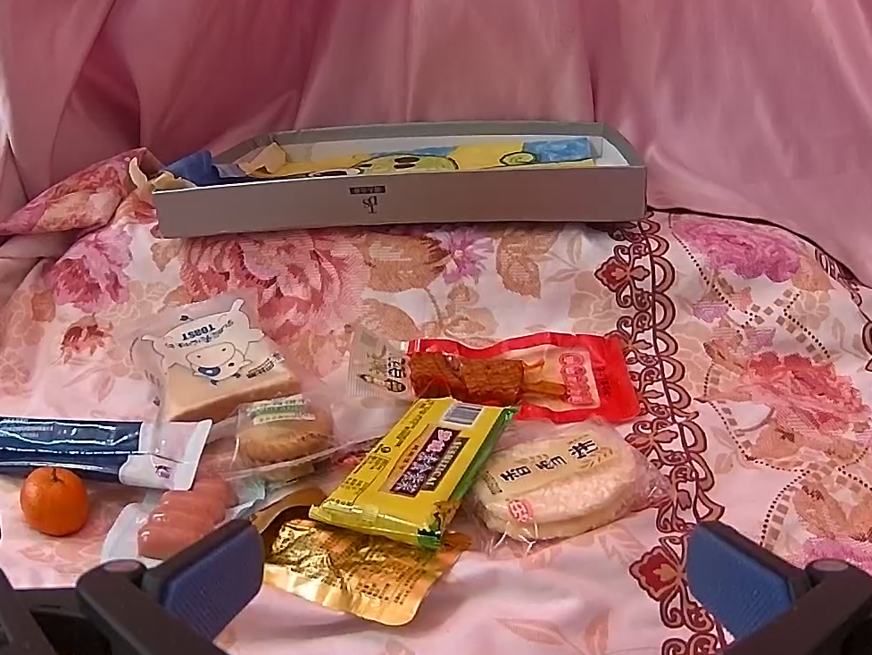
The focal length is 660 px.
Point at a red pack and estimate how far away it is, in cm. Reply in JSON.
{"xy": [515, 377], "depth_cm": 36.8}
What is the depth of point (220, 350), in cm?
37.2
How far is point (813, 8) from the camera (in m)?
0.532
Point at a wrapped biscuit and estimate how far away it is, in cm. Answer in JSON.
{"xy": [283, 435], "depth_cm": 29.8}
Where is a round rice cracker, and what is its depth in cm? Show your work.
Position in the image: (559, 491)
Endpoints: (475, 483), (656, 480)
Size in the image = √((656 - 475)² + (483 - 480)²) = 181 px
True size ≈ 7.5 cm
Depth = focal length · true size / size in the image = 660 · 7.5 / 181 = 27.3 cm
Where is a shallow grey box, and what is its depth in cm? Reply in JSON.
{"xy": [399, 203], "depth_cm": 41.0}
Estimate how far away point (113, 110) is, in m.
0.533
